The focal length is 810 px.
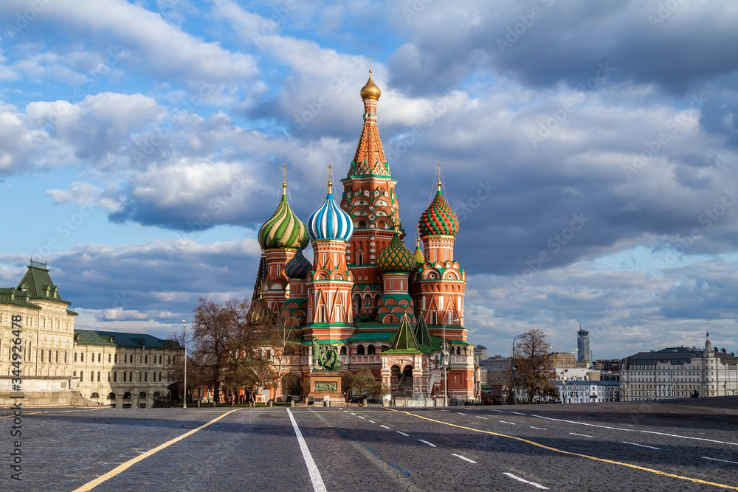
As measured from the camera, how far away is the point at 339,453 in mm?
16766

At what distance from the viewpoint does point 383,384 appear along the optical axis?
75562 mm

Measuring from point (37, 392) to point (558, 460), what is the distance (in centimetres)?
5162

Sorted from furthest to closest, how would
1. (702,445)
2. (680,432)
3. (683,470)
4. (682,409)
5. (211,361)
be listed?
(211,361), (682,409), (680,432), (702,445), (683,470)

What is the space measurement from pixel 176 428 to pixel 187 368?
51697 millimetres

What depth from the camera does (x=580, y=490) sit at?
11.6 metres

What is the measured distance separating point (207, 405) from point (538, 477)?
201ft

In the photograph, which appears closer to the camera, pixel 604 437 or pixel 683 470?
pixel 683 470

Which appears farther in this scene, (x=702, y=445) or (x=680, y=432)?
(x=680, y=432)

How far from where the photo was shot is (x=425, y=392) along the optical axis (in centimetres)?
7844

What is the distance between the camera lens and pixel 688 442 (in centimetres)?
2023

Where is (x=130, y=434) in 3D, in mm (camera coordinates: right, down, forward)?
(-6476, 5141, 22062)

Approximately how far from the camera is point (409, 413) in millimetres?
38812

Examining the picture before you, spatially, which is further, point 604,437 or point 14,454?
point 604,437

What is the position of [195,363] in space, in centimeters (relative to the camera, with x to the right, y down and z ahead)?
(-1585, 1070, 7394)

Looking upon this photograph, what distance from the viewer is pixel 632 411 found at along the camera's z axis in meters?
39.9

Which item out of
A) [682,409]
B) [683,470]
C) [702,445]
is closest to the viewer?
[683,470]

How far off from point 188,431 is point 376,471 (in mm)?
11630

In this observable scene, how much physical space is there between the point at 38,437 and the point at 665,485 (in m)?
15.4

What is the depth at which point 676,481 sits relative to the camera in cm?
1260

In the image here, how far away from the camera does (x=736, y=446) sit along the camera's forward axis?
19.3m

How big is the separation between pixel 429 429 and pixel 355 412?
599 inches

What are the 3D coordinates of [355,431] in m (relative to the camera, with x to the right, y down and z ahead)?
(-0.41, 5.56, 24.33)
